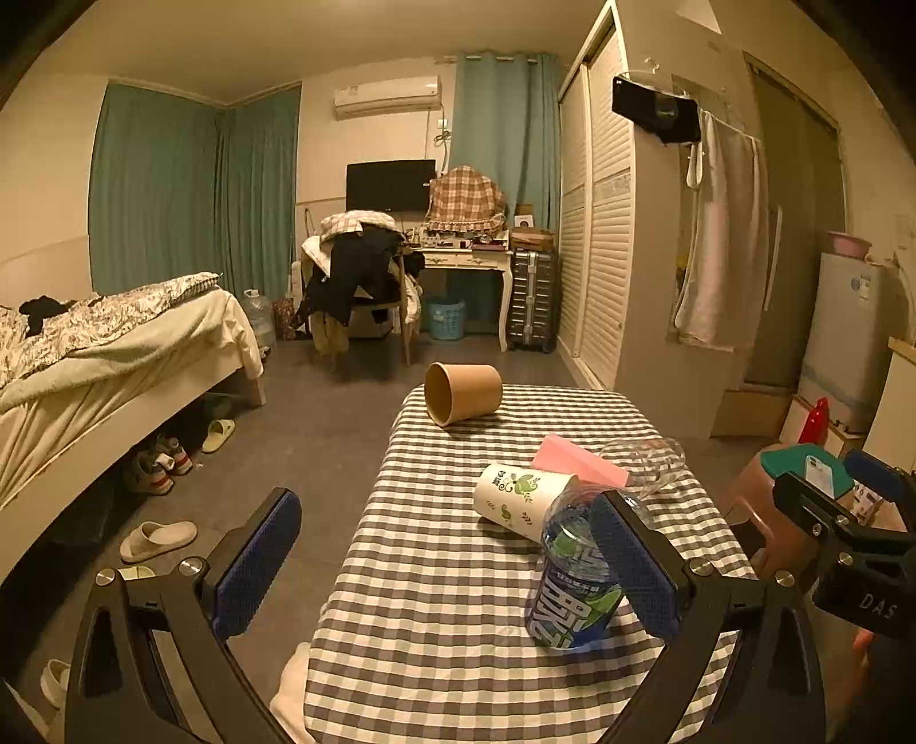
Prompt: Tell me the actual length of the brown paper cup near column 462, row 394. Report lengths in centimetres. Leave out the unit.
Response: 11.4

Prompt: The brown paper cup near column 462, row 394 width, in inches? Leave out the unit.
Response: 3.0

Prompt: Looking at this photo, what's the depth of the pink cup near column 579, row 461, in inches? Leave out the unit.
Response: 12.5

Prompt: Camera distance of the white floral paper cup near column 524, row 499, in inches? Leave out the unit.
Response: 10.9

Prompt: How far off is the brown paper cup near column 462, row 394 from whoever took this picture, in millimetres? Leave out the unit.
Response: 464

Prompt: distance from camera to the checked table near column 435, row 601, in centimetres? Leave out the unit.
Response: 23.7

